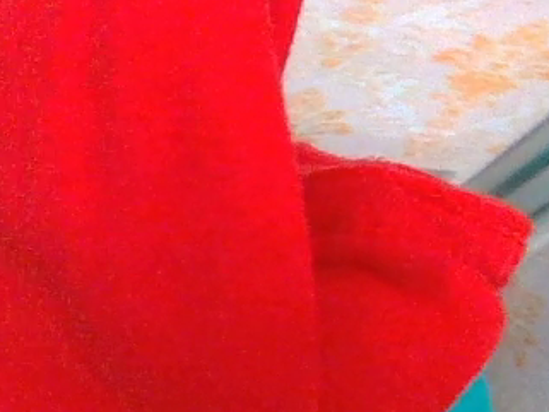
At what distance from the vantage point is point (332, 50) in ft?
0.89

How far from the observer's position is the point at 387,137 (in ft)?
1.11

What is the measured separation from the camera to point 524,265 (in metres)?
0.38

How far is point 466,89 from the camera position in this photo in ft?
1.00

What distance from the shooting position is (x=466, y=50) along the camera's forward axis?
0.28 m

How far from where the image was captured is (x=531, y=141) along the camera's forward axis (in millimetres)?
341
